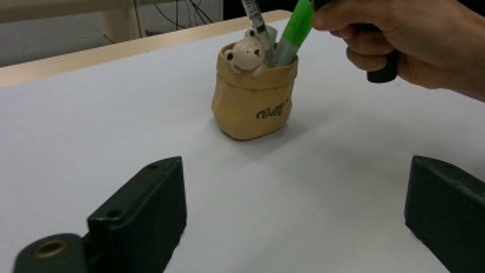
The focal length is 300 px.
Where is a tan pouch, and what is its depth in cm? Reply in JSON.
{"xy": [251, 101], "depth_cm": 27.5}
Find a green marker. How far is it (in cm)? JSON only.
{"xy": [298, 28], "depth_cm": 27.6}
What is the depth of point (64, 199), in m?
0.230
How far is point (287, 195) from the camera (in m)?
0.259
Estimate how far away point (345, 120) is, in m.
0.356
